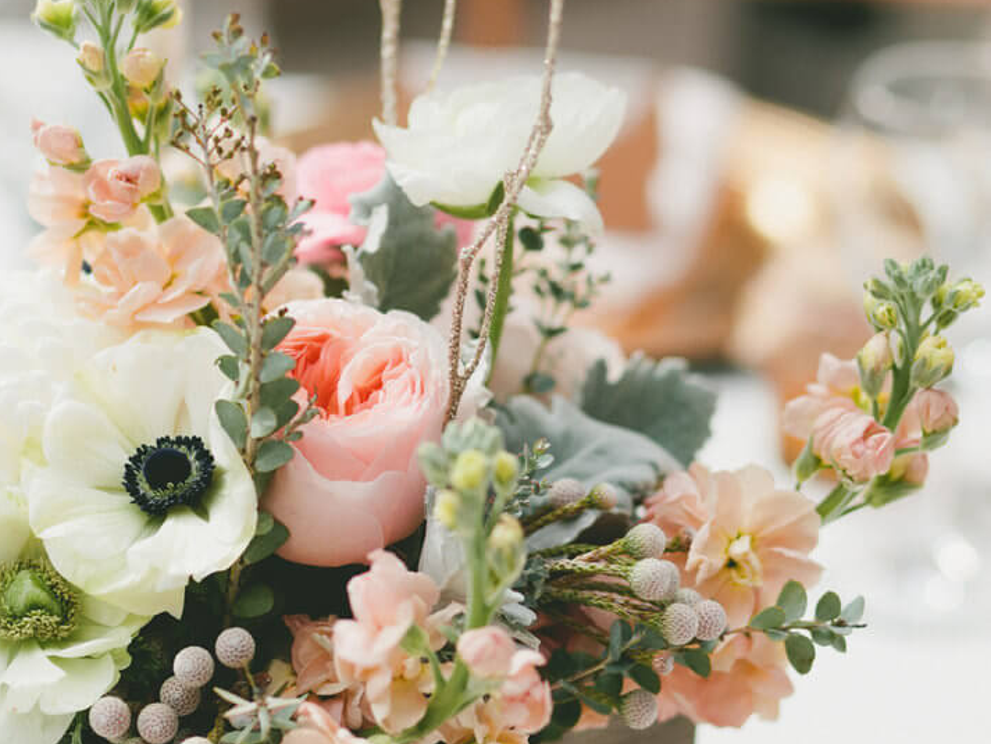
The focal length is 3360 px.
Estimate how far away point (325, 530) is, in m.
1.015
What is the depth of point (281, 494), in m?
1.016
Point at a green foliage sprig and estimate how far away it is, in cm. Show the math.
Position in the image: (250, 276)
Opposite edges: (228, 22), (267, 608)
Apparent size = √((267 - 228)² + (608 - 22)²) = 587 px
Real size ≈ 17.5 cm
Distance = focal length × real size / apparent size = 3360 × 17.5 / 587 = 100.2 cm
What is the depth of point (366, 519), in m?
1.012
